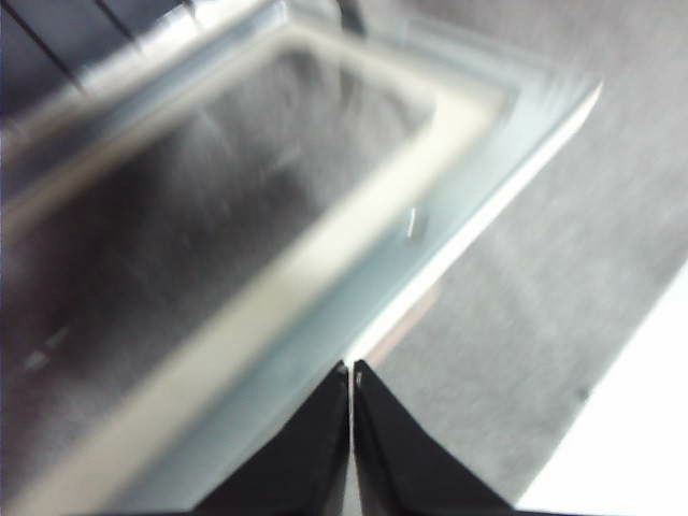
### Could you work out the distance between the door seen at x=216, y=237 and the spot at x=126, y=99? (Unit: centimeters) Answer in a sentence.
The vector from the door seen at x=216, y=237 to the spot at x=126, y=99 has a length of 8.3 cm.

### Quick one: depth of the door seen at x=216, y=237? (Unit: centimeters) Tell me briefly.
The door seen at x=216, y=237 sits 25.8 cm from the camera.

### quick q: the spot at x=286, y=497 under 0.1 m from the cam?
yes

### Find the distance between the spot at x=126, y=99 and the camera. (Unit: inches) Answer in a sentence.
Looking through the camera, the spot at x=126, y=99 is about 9.9 in away.

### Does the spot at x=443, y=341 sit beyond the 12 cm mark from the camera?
yes

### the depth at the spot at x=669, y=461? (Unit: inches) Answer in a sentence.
The range from the camera to the spot at x=669, y=461 is 12.2 in.

